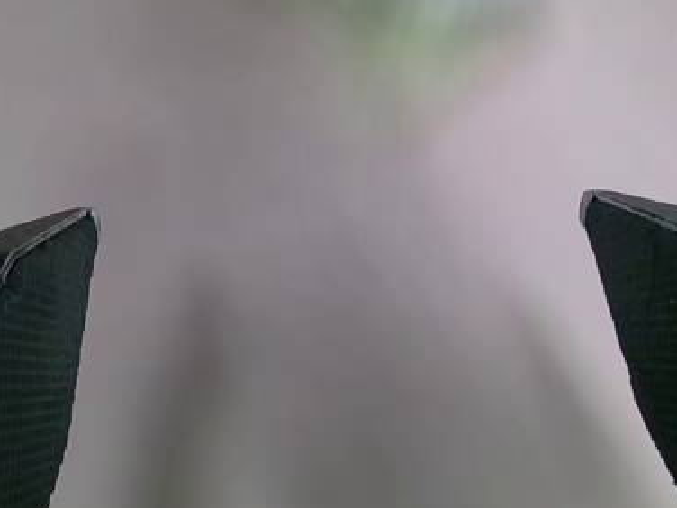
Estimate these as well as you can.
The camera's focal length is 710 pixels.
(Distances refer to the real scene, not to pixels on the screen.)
How far off is the spot at <622, 299> from the spot at <227, 319>? A rough figure will do.
=> 3 inches
depth from camera for the spot at <659, 328>
A rough figure will do.
=> 3 inches
In this picture, how far from the camera is the spot at <207, 467>? A rough figure will do.
=> 5 inches
Distance of the spot at <69, 218> from the lens? A rough figure will do.
=> 4 inches
what depth is the spot at <60, 435> at
A rough figure will do.
=> 3 inches
Compute the depth of the spot at <11, 471> in camera coordinates. A rough figure will do.
=> 3 inches
Depth estimate for the spot at <622, 299>, please. A rough figure will do.
=> 4 inches
